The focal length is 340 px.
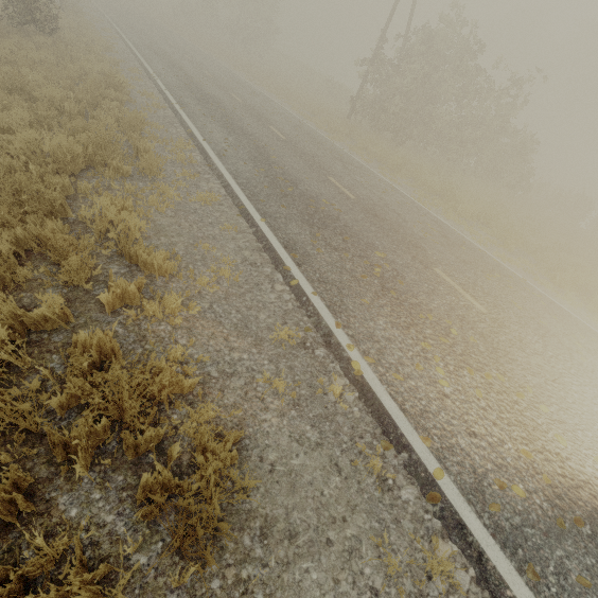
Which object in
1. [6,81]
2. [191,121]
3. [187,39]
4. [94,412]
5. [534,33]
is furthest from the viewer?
[534,33]

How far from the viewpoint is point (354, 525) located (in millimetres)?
3154

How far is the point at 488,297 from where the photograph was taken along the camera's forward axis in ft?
24.6

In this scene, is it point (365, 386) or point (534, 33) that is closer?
point (365, 386)

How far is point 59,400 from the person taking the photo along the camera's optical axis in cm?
306

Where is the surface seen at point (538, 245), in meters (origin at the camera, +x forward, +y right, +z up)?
(12.98, 9.04, 2.02)

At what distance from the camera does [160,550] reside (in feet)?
8.41

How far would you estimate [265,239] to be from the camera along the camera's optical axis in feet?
22.0

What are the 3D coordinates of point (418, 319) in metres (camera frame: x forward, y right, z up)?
(5.90, 2.07, -0.36)

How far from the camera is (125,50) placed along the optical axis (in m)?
19.0

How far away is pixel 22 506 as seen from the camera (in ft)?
7.87

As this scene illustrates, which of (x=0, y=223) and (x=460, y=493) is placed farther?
(x=0, y=223)

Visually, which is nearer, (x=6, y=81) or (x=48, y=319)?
(x=48, y=319)

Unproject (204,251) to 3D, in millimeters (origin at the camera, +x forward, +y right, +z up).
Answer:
(5917, -1657, 823)

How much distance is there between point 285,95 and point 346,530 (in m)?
27.6

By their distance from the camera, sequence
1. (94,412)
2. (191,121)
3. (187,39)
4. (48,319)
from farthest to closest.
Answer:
(187,39), (191,121), (48,319), (94,412)

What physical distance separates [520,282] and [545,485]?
653cm

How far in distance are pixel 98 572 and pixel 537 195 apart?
87.6 feet

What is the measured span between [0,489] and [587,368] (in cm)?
855

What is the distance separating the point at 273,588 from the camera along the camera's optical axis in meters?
2.60
